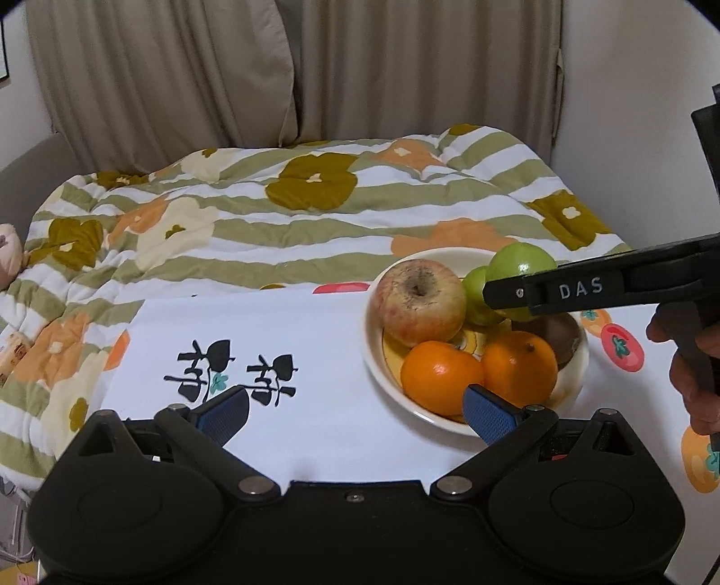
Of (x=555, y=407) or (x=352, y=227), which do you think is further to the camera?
(x=352, y=227)

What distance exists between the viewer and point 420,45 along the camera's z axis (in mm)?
910

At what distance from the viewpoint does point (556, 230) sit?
2.284ft

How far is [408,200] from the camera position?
0.75 m

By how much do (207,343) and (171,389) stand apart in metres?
0.06

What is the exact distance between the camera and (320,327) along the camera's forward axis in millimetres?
315

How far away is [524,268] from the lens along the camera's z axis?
198mm

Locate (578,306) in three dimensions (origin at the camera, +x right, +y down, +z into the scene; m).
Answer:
(0.095, -0.002, 0.120)

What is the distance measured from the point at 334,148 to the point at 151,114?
2.633 ft

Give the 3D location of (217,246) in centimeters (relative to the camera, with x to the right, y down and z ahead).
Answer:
(-32.0, -15.3, 72.3)

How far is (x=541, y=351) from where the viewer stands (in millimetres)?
214

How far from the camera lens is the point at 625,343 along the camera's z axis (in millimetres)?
271

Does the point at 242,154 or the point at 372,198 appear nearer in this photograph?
the point at 372,198

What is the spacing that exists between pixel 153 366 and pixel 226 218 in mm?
587

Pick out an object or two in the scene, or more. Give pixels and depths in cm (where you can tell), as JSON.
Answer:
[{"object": "floral striped quilt", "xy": [314, 216], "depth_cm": 77.8}, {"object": "small green fruit", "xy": [479, 296]}, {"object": "reddish-yellow apple", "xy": [420, 301], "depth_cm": 24.2}, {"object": "green apple", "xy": [522, 263], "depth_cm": 20.0}, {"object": "cream bowl", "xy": [373, 355], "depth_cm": 24.8}, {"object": "brown fruit", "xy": [564, 341], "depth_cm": 23.3}]

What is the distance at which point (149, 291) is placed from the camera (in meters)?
0.66

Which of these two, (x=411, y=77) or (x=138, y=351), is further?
(x=411, y=77)

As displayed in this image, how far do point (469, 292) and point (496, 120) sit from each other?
125.2cm
